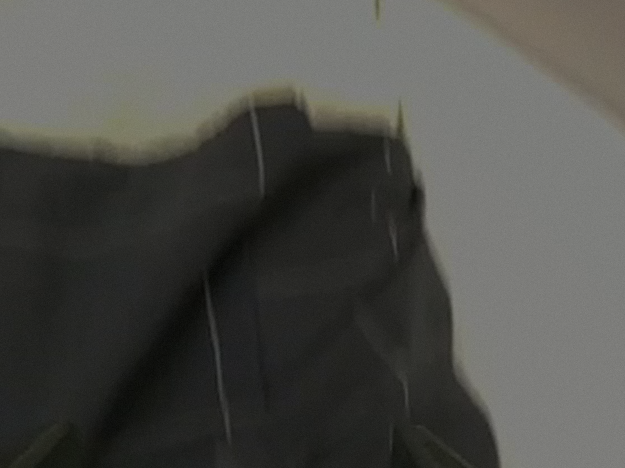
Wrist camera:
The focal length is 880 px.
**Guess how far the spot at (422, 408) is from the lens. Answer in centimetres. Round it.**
29 cm

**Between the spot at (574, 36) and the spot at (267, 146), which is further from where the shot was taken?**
the spot at (574, 36)

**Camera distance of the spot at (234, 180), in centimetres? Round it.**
30 cm

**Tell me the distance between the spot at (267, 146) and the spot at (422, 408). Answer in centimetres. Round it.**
10 cm

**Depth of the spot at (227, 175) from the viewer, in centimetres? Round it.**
30 cm

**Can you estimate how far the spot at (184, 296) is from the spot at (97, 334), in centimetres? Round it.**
3 cm

